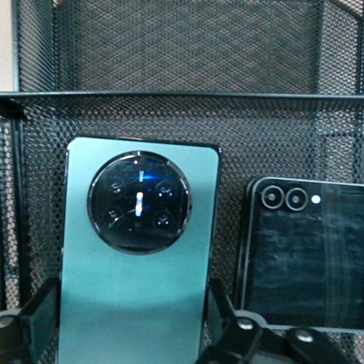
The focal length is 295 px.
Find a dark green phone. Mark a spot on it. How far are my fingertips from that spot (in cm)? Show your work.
Where the fingertips would meet: at (135, 289), depth ≈ 16.4 cm
Dark green phone: at (137, 273), depth ≈ 13.7 cm
Ahead = object depth - fingertip depth = 13.7 - 16.4 = -2.7 cm
Right of the fingertips ≈ 0.3 cm
Down from the fingertips ≈ -1.8 cm
Total distance = √(ahead² + right² + down²) = √((-2.7)² + 0.3² + (-1.8)²) = 3.3 cm
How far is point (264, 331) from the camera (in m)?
0.111
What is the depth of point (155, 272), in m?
0.137
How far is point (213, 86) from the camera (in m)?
0.285
